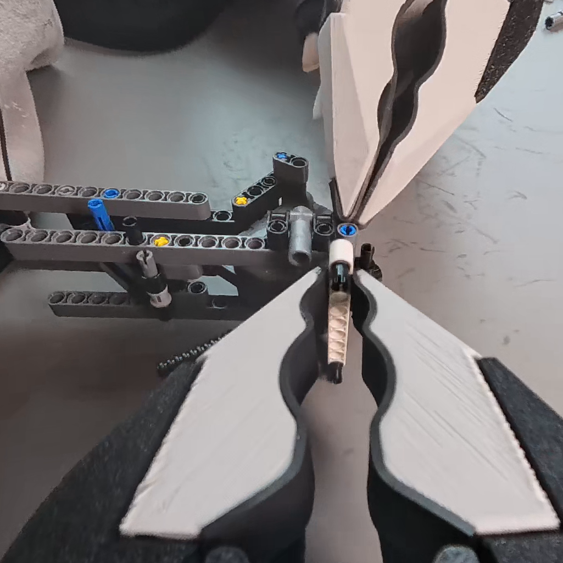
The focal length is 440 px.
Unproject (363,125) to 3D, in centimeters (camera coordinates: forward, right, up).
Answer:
(15.0, 2.9, 5.1)

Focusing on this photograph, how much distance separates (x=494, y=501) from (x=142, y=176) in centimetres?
25.2

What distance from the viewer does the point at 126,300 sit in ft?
0.577

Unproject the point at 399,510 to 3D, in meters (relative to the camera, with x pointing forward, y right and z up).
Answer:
(0.066, 0.019, -0.037)

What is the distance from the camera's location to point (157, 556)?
0.197ft

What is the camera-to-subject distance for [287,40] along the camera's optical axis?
0.318m

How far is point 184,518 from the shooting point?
65 mm

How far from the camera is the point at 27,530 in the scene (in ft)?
0.217

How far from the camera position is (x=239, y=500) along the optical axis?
0.066 m

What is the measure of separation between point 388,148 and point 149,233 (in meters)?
0.088

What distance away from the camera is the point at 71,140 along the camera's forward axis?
0.295m

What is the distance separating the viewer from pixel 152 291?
164 mm
